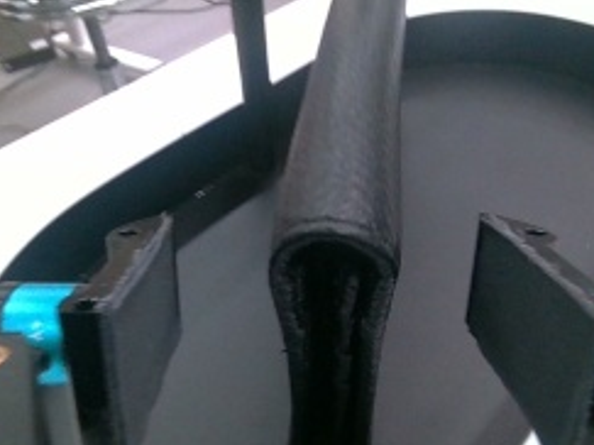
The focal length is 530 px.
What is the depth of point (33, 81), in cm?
176.6
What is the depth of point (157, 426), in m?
0.157
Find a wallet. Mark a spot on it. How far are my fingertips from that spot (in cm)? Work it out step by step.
Where the fingertips would meet: pixel (324, 284), depth ≈ 11.4 cm
Wallet: pixel (341, 250), depth ≈ 7.5 cm
Forward = object depth - fingertip depth = 7.5 - 11.4 = -3.9 cm
Right of the fingertips ≈ -0.1 cm
Down from the fingertips ≈ -0.7 cm
Straight-line distance = √(forward² + right² + down²) = √((-3.9)² + (-0.1)² + (-0.7)²) = 4.0 cm
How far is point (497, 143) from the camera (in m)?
0.237
